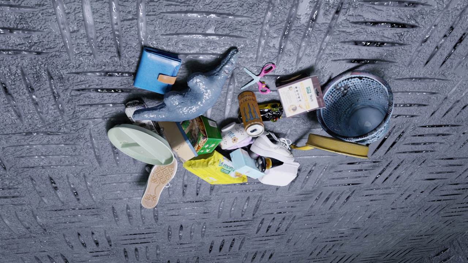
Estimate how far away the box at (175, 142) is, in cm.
103.6
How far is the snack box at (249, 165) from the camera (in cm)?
128.4
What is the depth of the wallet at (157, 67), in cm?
92.7
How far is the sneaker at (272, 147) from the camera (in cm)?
125.1
